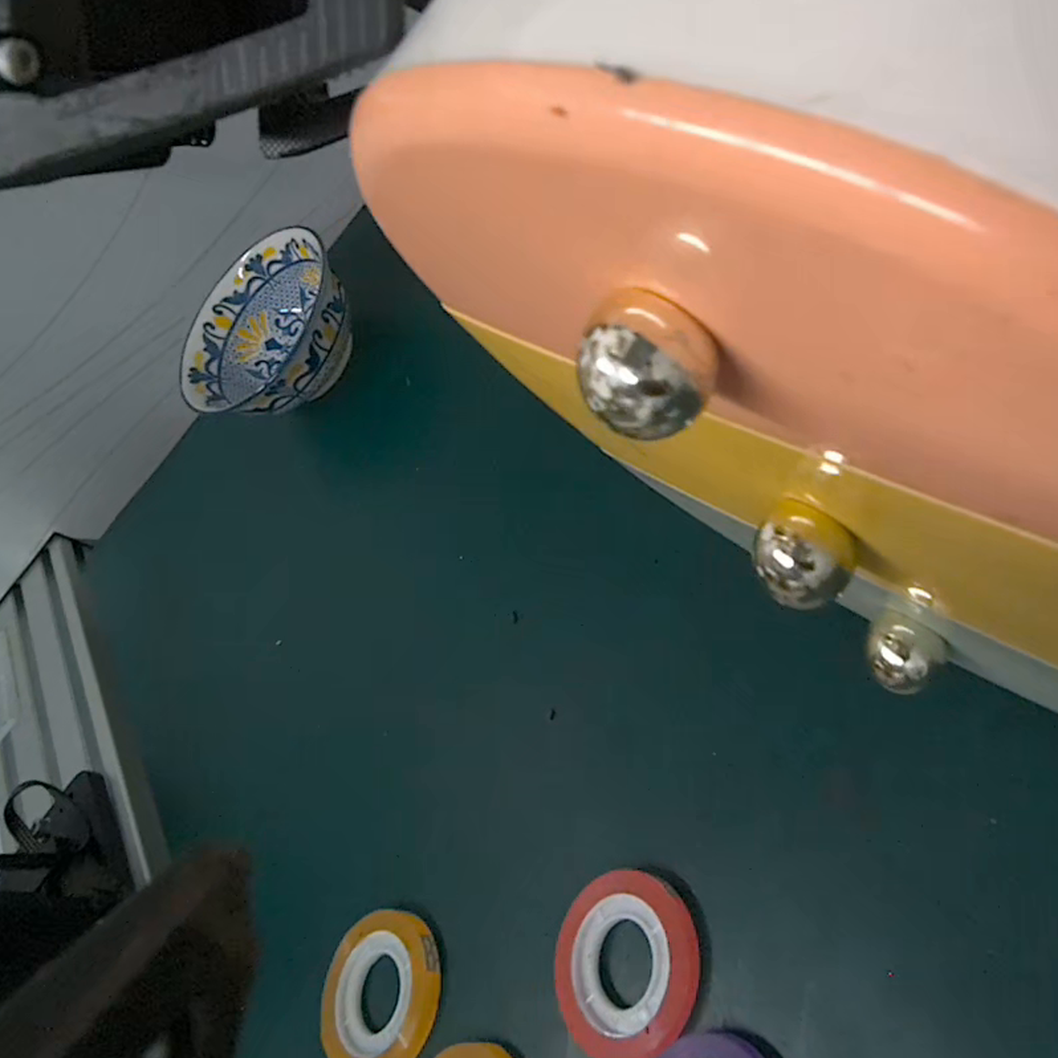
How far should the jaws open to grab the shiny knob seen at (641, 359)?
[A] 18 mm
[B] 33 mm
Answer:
A
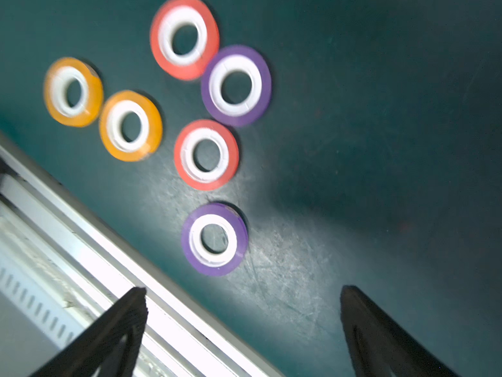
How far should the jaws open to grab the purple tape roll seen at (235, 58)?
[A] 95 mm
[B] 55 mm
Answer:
B
